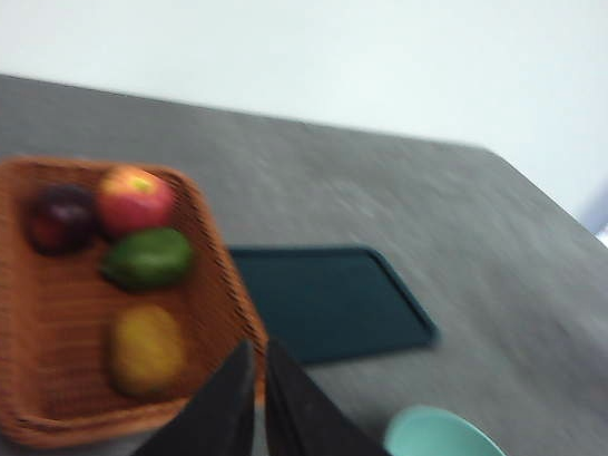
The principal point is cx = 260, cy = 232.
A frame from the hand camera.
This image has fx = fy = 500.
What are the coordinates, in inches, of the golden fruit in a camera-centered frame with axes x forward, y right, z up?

[14.5, -3.2, -3.4]

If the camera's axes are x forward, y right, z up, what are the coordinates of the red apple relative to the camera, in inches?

[18.4, -4.5, 1.2]

